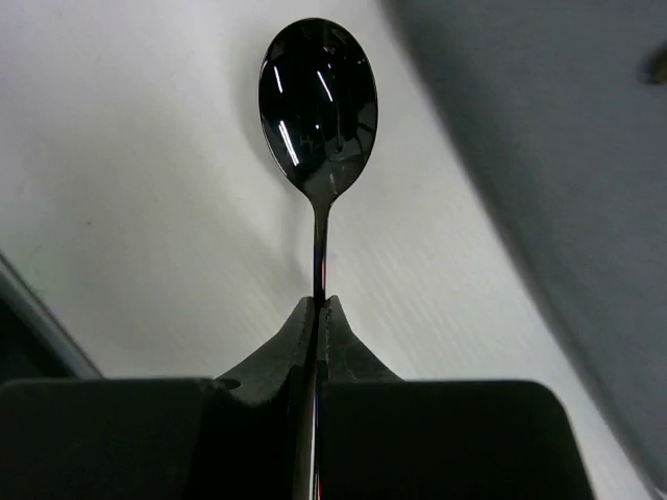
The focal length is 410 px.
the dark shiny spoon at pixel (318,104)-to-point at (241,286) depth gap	5.0 centimeters.
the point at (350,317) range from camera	19.2 centimeters.
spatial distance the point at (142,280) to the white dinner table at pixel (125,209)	3.4 centimeters.
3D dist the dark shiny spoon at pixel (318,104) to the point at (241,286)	9.2 centimeters.
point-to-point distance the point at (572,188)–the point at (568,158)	1.3 centimeters.
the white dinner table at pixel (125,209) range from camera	18.7 centimeters.
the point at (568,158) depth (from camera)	17.3 centimeters.
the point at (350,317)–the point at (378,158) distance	7.3 centimeters.
